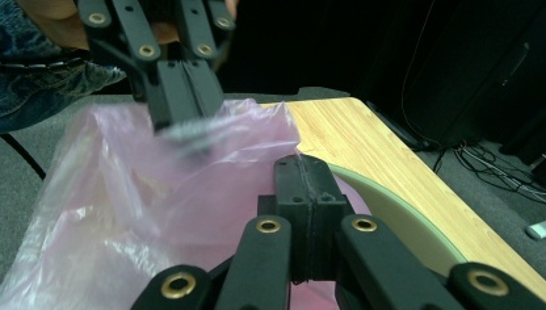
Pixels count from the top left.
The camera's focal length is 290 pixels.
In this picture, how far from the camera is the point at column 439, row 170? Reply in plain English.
From the lens, the point at column 439, row 170 is about 1.65 meters away.
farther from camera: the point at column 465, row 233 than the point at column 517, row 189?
No.
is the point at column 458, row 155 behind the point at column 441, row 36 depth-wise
Yes.
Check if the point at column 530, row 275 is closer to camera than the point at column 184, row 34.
No.
